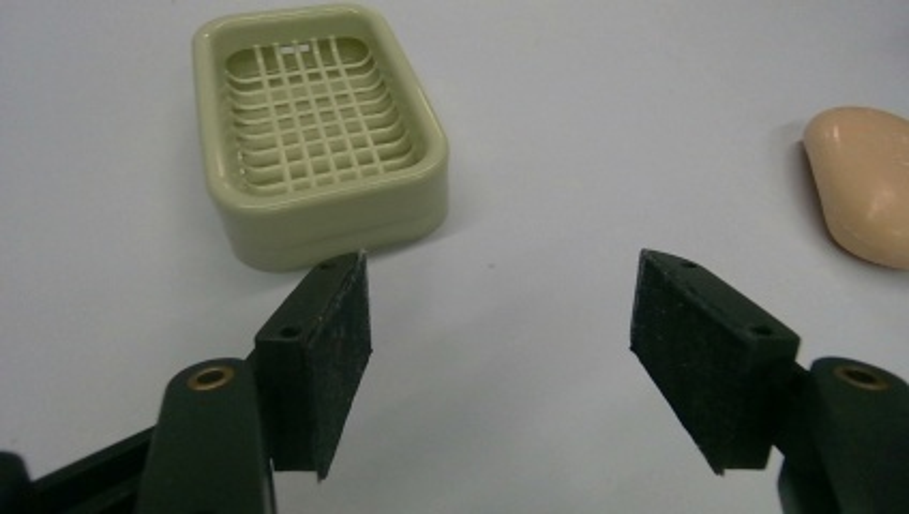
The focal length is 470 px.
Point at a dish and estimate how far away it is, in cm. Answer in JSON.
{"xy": [322, 129], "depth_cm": 19.4}
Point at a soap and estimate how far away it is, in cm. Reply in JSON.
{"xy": [869, 183], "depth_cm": 19.5}
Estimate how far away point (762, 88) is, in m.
0.266
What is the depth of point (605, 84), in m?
0.256
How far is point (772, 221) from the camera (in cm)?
20.7
